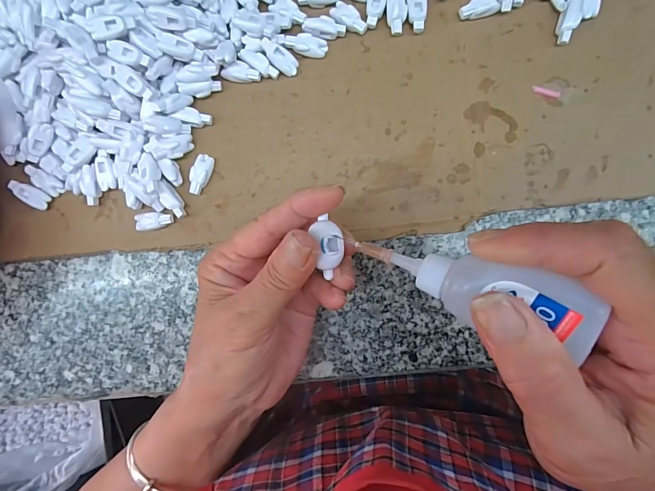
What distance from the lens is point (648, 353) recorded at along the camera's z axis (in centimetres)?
11.0

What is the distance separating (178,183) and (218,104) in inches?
2.54

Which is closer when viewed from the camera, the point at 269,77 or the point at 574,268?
the point at 574,268

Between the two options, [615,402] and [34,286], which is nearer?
[615,402]

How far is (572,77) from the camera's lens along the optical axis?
0.796ft

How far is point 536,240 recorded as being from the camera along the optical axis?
120mm

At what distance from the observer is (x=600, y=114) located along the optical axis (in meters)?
0.242

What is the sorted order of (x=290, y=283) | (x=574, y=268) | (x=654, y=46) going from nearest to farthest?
1. (x=574, y=268)
2. (x=290, y=283)
3. (x=654, y=46)

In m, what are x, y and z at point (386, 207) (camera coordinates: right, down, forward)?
(0.041, -0.026, 0.250)

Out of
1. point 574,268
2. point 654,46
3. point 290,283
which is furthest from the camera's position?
point 654,46

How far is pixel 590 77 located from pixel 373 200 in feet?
0.550

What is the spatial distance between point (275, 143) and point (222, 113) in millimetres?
46

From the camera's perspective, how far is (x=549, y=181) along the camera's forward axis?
0.795 ft

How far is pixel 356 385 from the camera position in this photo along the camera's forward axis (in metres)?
0.283

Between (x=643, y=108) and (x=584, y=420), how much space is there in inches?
9.17

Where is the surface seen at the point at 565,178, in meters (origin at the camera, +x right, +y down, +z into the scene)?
(0.161, -0.046, 0.242)

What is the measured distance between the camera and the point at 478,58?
0.247 metres

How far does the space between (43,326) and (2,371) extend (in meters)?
0.047

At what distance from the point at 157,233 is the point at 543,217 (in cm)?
27.4

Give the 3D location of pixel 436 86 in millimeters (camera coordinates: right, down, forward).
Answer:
(76, -111, 249)

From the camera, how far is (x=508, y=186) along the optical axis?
244 mm

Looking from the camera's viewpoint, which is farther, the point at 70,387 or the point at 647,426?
the point at 70,387

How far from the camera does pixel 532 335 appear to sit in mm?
116
